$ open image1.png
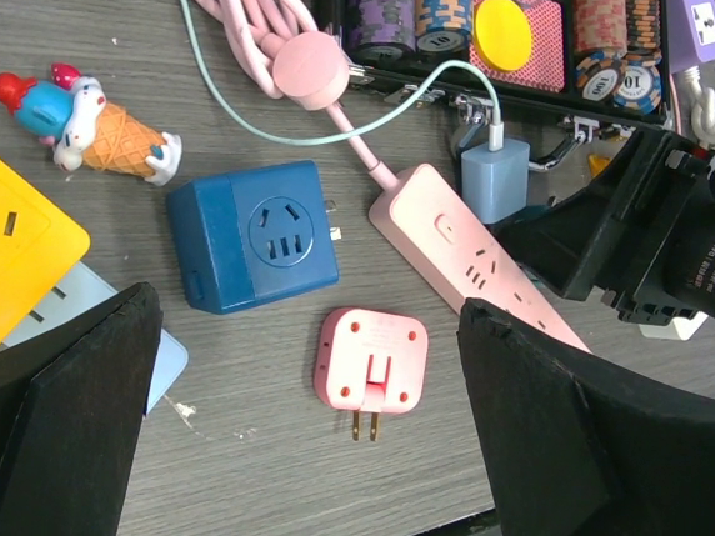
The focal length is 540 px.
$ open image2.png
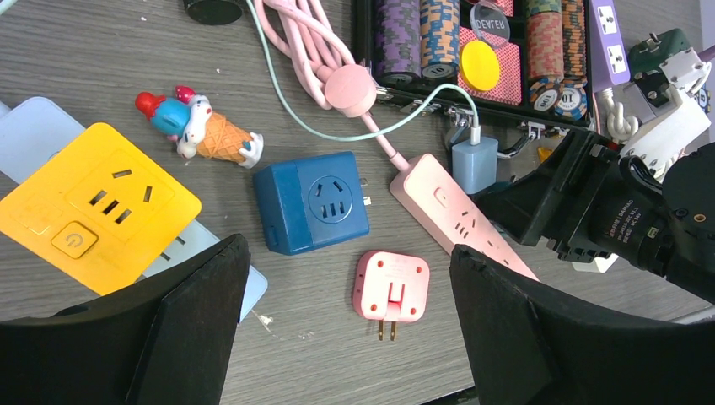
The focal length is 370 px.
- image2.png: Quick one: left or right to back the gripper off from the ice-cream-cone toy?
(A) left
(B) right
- (B) right
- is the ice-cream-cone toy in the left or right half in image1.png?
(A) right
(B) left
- (B) left
